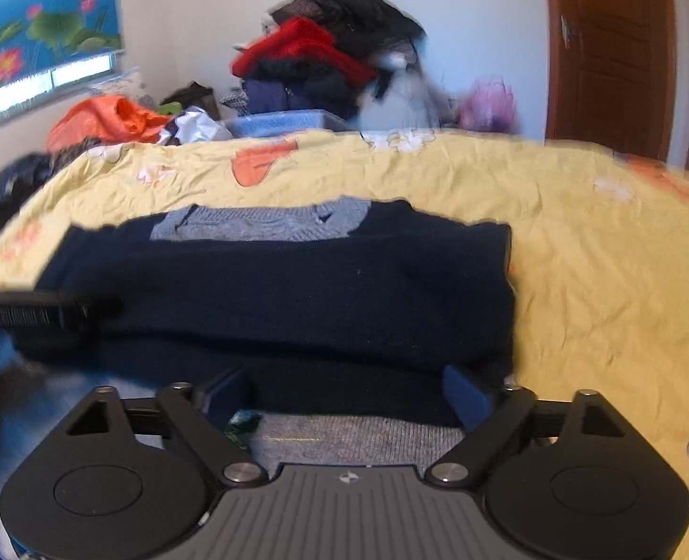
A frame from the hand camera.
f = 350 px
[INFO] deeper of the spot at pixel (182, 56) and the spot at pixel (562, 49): The spot at pixel (182, 56)
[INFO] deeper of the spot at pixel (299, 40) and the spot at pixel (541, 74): The spot at pixel (541, 74)
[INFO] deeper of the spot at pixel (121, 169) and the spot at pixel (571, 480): The spot at pixel (121, 169)
